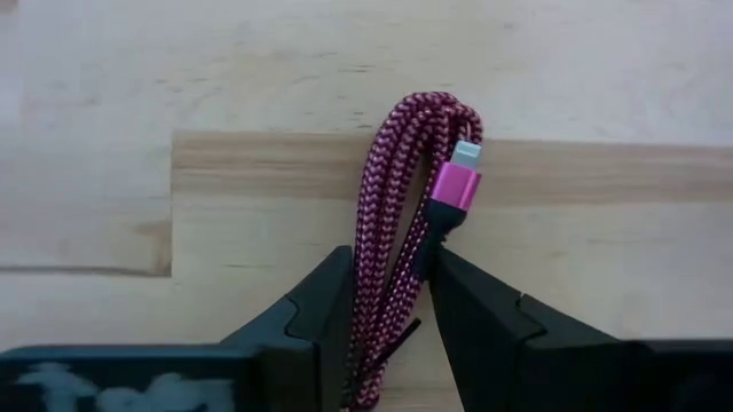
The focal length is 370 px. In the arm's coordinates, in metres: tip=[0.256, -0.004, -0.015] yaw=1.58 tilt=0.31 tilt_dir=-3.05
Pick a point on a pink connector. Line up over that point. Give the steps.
Pink connector: at (455, 182)
Where the gripper would land: (400, 267)
Gap right in the picture ≈ 0.013 m
Gap up in the picture ≈ 0.025 m
Picture right, in the arm's axes = (cos(yaw), sin(yaw)) = (cos(1.58), sin(1.58)) = (-0.009, 1.000)
Picture up, in the arm's axes = (-sin(yaw), cos(yaw)) = (-1.000, -0.009)
Move = gap right * picture right + gap up * picture up = 0.013 * (-0.009, 1.000) + 0.025 * (-1.000, -0.009) = (-0.025, 0.013) m
New position = tip + move = (0.256, -0.004) + (-0.025, 0.013) = (0.231, 0.009) m
Distance to move = sqrt((-0.025)^2 + 0.013^2) = 0.028 m
Lined up already (within 0.02 m)? 0.028 >= 0.02, so no
